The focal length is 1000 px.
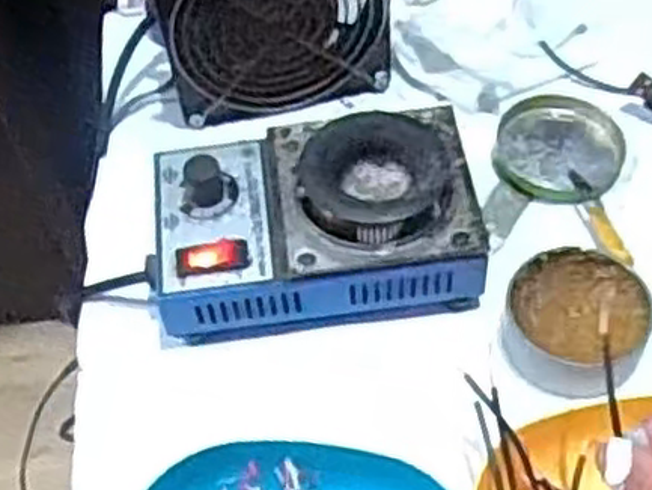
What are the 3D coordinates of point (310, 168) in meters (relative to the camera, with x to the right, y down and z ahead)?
(-0.007, -0.035, 0.459)

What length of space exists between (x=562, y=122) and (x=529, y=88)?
31 millimetres

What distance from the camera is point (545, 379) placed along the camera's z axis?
17.23 inches

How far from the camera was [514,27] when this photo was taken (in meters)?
0.584

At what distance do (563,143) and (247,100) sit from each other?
0.564 ft

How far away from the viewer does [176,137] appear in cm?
56.0

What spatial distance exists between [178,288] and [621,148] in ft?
0.792

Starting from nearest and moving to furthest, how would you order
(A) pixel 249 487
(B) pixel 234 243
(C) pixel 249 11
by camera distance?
(A) pixel 249 487
(B) pixel 234 243
(C) pixel 249 11

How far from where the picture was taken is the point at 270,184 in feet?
1.568

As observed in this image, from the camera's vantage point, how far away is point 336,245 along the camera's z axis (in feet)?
1.489

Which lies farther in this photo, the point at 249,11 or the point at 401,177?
the point at 249,11

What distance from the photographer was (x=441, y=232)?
17.78 inches

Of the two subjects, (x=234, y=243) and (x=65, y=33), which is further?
(x=65, y=33)

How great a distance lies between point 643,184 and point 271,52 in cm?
20.6

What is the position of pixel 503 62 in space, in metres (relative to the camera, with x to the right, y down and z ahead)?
(0.098, -0.101, 0.556)

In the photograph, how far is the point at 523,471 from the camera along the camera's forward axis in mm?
398

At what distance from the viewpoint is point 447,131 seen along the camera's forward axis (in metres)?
0.485

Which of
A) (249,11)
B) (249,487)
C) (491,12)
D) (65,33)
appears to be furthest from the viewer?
(65,33)

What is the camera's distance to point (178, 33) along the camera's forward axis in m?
0.511

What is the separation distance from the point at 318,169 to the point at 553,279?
119 millimetres

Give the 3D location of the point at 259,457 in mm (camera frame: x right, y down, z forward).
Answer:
(-28, 89, 418)

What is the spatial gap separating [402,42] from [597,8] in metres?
0.122

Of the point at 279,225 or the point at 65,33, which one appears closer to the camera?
the point at 279,225
